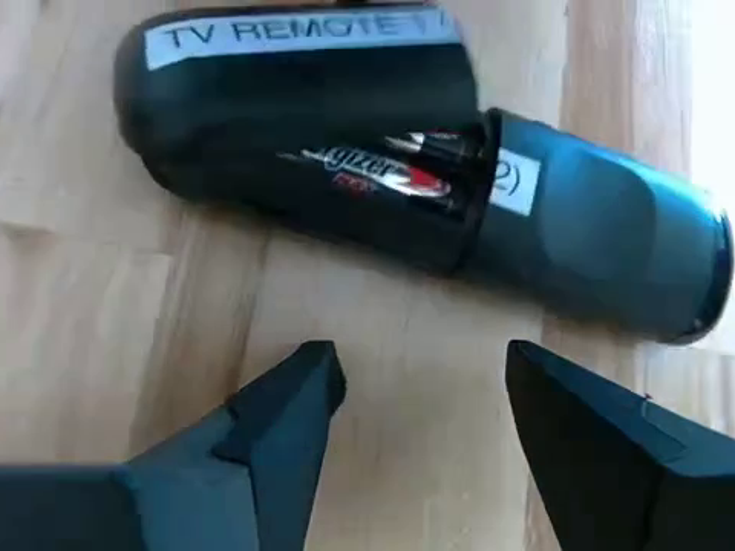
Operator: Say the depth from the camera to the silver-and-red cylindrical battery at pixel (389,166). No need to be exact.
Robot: about 4 inches
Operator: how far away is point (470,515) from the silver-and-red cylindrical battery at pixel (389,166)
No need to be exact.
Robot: about 3 inches
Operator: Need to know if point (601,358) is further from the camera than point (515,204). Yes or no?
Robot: yes
